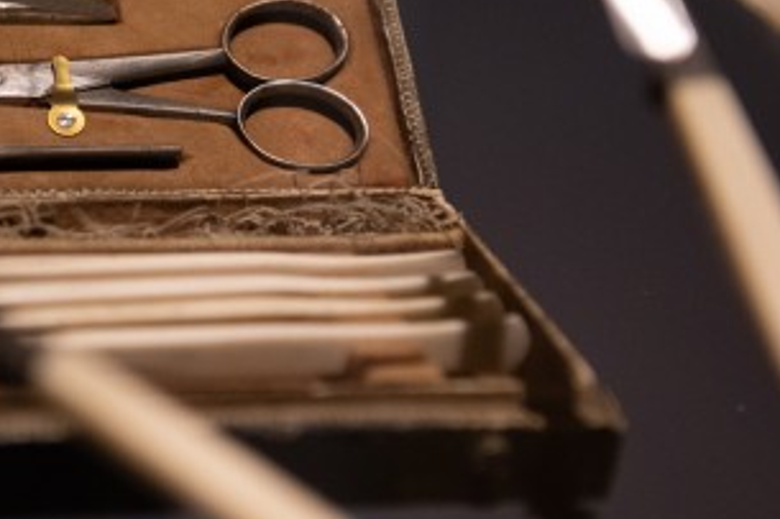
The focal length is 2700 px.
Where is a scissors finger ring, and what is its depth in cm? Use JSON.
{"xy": [313, 103], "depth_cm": 49.8}
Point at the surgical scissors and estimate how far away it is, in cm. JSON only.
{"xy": [141, 70], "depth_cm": 49.0}
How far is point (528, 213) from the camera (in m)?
0.509
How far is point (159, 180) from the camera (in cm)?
48.1
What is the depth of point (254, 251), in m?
0.460
